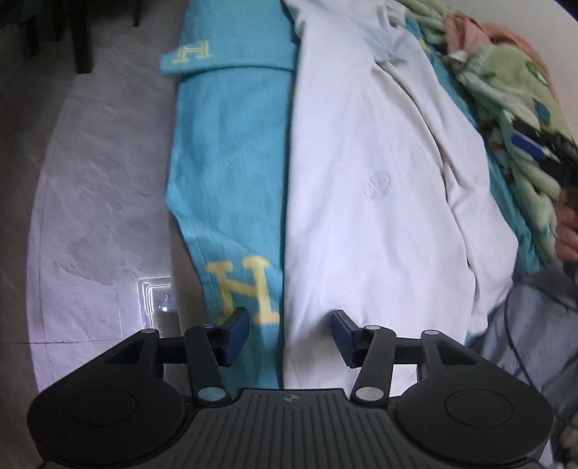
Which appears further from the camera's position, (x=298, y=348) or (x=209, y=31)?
(x=209, y=31)

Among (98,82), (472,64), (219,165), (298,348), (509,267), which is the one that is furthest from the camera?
(98,82)

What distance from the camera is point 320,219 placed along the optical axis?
0.18 meters

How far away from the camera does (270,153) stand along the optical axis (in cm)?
18.6

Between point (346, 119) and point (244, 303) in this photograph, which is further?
point (346, 119)

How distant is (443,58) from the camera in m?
0.50

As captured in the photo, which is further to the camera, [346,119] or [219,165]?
[346,119]

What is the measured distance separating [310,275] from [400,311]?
0.08 metres

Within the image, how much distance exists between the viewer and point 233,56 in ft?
0.66

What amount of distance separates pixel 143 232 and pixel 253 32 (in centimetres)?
43.1

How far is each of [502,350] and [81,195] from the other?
77.4cm

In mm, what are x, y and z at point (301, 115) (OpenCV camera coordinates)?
(8, -106, 192)

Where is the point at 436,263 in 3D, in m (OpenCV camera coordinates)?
(0.128, 0.011, 0.215)

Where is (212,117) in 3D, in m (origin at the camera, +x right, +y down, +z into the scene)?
(-0.063, -0.107, 0.191)

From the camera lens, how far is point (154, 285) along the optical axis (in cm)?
48.5

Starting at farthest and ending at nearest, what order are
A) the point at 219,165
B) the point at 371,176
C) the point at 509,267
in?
1. the point at 509,267
2. the point at 371,176
3. the point at 219,165

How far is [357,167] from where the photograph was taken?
20.5 centimetres

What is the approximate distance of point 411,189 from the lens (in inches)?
8.79

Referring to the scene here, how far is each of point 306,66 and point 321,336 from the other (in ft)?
0.74

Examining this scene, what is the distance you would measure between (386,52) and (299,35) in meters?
0.15

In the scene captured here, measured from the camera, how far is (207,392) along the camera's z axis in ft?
0.20

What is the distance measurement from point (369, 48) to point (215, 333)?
0.38 meters

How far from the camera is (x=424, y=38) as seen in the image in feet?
1.80
